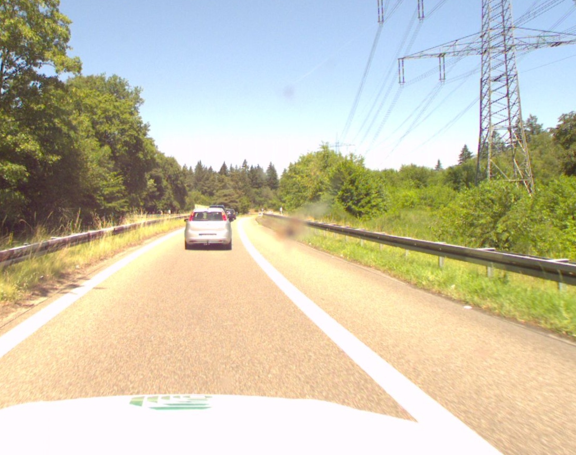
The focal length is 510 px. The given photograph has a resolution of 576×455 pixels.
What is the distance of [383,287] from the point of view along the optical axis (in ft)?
34.4

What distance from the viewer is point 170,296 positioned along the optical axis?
8483mm

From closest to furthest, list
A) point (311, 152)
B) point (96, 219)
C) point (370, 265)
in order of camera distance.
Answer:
1. point (370, 265)
2. point (96, 219)
3. point (311, 152)

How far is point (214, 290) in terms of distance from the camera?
929 centimetres

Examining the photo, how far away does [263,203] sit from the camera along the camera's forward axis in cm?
7874

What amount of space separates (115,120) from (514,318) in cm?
3558

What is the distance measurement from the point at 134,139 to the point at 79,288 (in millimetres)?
32000

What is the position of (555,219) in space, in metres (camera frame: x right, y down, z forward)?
(9.20, -0.36, 21.47)

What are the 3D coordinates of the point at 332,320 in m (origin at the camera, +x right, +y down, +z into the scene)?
(0.50, 1.21, 7.20)

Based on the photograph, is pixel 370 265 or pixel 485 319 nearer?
pixel 485 319

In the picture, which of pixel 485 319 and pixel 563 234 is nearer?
pixel 485 319

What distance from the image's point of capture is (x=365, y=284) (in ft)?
35.3

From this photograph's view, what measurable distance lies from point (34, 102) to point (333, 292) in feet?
64.2

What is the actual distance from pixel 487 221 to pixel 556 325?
1503 centimetres

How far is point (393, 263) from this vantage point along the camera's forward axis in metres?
12.9

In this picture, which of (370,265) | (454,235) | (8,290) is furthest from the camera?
(454,235)

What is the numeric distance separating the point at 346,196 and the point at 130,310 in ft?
163

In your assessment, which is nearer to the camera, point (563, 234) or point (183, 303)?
point (183, 303)

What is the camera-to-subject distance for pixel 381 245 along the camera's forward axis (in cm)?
1717

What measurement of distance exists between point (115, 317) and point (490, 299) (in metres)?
5.61

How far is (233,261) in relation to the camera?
14.2 meters

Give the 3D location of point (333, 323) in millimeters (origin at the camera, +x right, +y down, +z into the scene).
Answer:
(497, 1219, 7082)

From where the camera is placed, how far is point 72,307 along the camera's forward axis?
7255 mm
